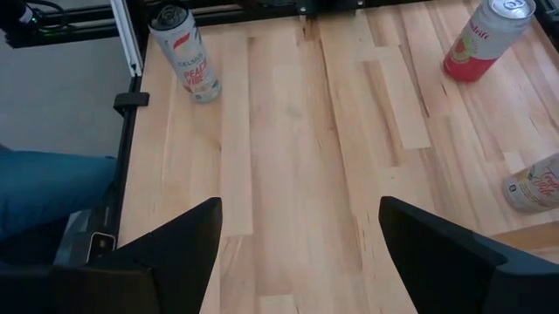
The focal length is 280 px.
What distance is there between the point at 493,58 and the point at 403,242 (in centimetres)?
44.9

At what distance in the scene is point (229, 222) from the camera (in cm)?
39.4

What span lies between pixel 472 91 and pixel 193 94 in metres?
0.452

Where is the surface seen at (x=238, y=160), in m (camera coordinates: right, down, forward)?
(-0.060, 0.002, 0.432)

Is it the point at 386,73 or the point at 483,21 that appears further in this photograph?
the point at 386,73

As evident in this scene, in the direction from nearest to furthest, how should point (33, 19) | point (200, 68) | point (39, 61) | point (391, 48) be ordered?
point (200, 68)
point (391, 48)
point (33, 19)
point (39, 61)

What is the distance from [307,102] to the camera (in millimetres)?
465

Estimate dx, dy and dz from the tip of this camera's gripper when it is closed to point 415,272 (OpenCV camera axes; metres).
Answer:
(0.031, 0.016, -0.025)

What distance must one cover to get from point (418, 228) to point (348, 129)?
14.62 inches

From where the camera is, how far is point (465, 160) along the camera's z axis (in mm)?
407

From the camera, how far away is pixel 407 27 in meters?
0.515

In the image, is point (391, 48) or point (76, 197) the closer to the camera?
point (76, 197)

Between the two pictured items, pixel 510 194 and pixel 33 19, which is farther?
pixel 33 19

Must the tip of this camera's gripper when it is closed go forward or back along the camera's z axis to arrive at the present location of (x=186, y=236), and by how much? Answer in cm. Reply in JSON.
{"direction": "back", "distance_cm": 3.6}

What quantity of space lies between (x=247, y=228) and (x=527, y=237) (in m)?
0.366

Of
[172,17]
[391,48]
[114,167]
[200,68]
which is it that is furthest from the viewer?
[391,48]

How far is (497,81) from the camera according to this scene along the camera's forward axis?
0.455 metres

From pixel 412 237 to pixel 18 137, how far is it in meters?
1.956

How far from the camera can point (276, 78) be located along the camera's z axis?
49.0 centimetres

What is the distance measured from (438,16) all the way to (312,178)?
1.317 feet

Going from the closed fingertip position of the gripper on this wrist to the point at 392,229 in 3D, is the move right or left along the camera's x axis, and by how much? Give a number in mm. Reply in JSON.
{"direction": "right", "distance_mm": 29}

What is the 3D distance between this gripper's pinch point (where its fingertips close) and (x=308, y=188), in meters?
0.300

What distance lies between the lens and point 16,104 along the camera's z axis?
1.546 metres

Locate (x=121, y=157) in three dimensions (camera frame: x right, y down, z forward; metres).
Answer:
(-0.247, -0.002, 0.447)

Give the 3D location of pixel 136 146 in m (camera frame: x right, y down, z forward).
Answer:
(-0.226, -0.019, 0.453)

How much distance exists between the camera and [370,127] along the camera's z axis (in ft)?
1.438

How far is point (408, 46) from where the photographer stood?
0.497 metres
